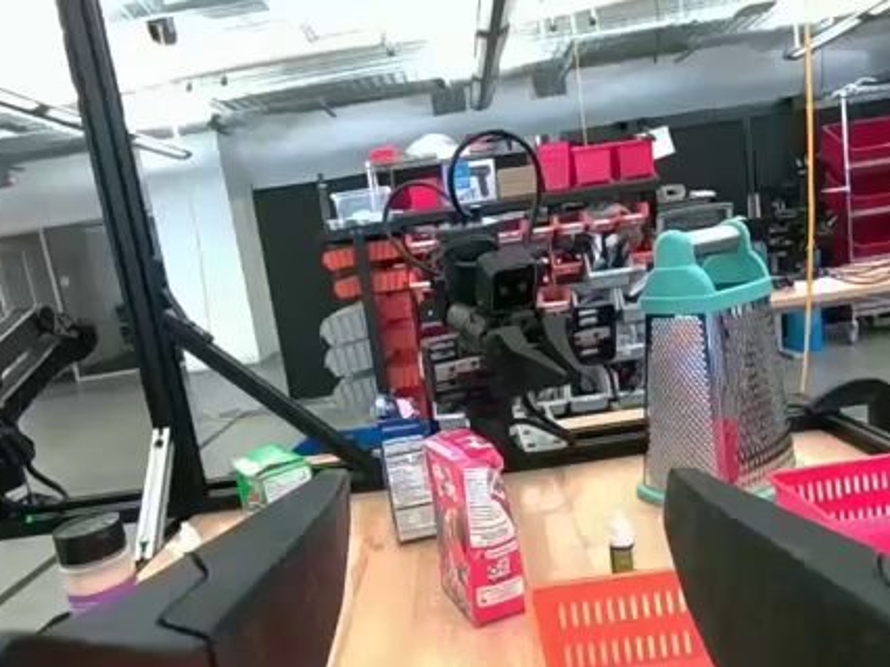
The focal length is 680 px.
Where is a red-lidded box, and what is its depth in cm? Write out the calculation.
Position in the image: (475, 525)
Edge pixels: (463, 429), (488, 621)
Span in pixels = √((488 − 463)² + (621 − 429)²) = 194 px
True span ≈ 13.6 cm
Distance = focal length × true span ÷ span in pixels = 680 × 13.6 ÷ 194 = 47.7 cm
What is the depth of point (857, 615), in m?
0.064
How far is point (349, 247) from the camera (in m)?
2.915
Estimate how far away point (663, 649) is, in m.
0.394
